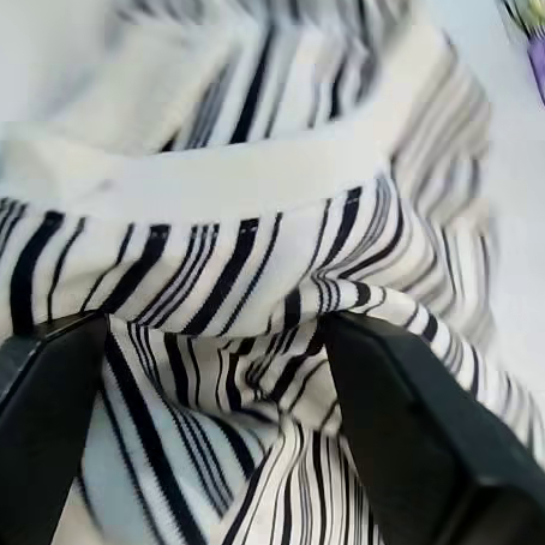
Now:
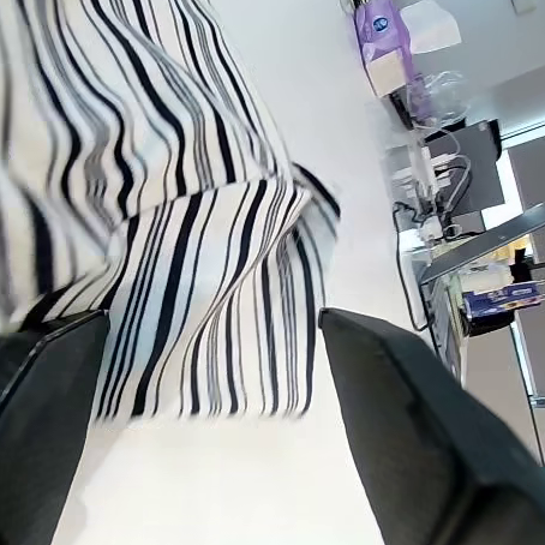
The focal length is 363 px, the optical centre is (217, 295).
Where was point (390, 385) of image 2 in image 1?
on the gripper
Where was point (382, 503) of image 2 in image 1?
on the gripper
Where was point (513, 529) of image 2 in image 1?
on the gripper
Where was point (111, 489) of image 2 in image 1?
out of view
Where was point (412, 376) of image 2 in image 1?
on the gripper
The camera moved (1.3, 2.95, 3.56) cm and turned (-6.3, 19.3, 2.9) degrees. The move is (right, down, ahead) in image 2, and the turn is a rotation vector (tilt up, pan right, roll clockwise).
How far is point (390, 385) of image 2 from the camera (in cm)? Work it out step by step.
In image 1: it moves with the camera, so can't triangulate
Depth: about 6.6 cm
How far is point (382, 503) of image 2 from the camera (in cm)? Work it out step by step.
In image 1: it moves with the camera, so can't triangulate
Depth: about 7.0 cm
